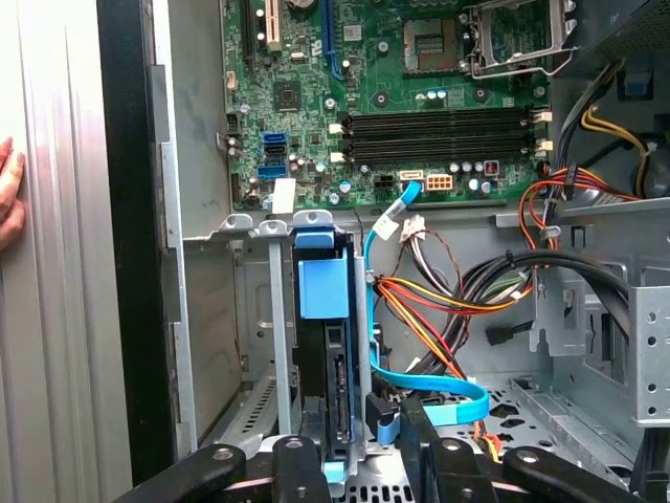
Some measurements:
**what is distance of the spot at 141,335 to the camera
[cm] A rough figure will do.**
17 centimetres

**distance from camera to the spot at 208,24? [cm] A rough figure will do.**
29 centimetres

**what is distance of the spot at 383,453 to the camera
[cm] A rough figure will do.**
22 centimetres

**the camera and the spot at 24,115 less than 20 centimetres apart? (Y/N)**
N

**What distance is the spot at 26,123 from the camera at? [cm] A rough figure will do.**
35 centimetres

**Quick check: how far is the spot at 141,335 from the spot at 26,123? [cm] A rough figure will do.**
29 centimetres

